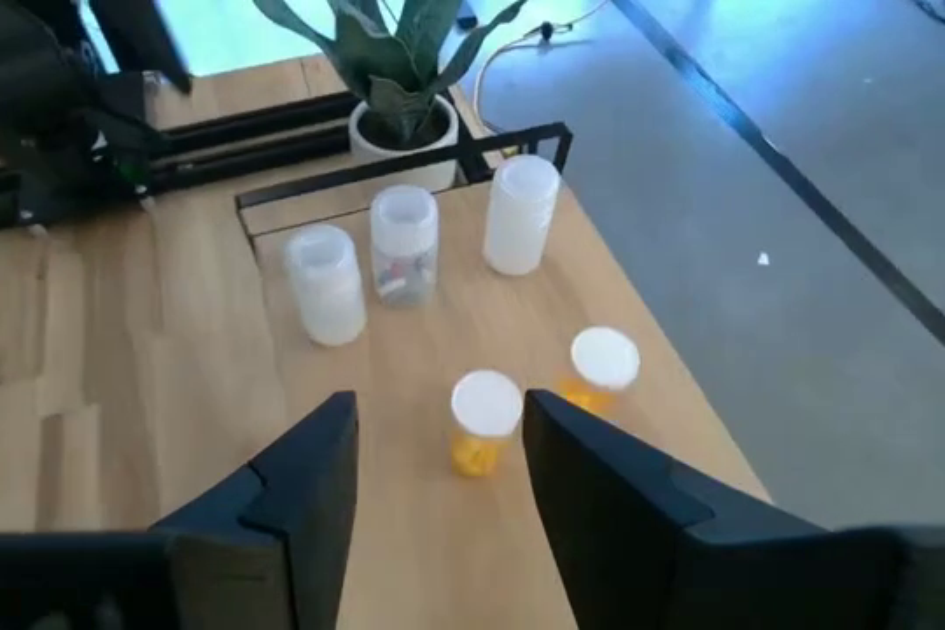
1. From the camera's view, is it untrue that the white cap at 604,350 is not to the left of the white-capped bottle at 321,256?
no
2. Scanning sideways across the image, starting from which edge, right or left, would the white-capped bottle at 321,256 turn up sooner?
left
